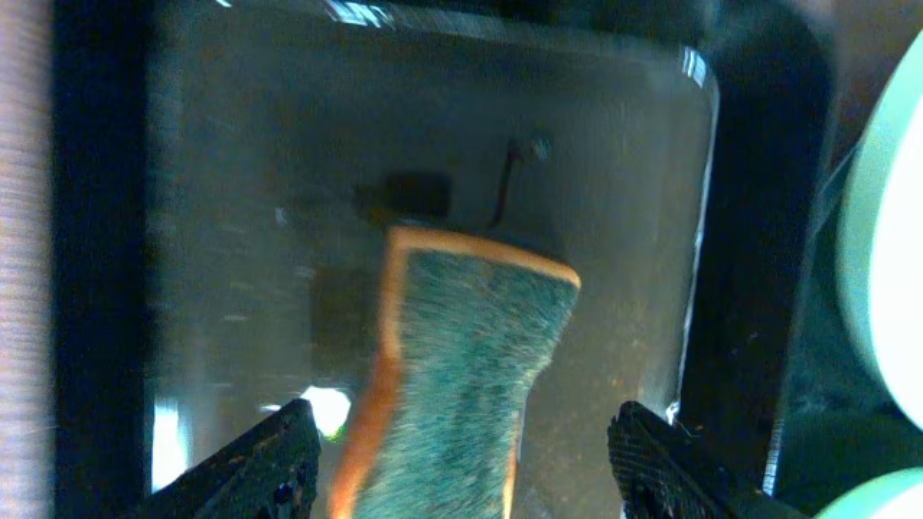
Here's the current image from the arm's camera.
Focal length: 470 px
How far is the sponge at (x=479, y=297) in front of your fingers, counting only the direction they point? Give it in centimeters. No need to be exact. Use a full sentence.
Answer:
Moving straight along its axis, the tool tip reaches the level of the sponge at (x=479, y=297) after 4 cm.
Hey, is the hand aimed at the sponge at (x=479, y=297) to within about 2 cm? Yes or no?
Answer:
yes
